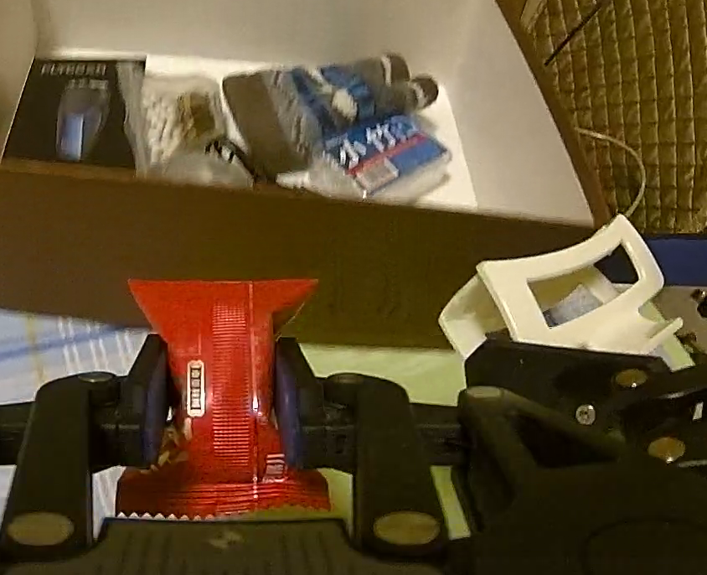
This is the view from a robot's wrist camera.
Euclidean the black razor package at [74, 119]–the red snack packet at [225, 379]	261 mm
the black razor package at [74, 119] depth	330 mm
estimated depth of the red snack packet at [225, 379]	139 mm
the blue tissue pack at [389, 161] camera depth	390 mm
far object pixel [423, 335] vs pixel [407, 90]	pixel [407, 90]
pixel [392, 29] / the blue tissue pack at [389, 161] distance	128 mm
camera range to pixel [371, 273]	287 mm
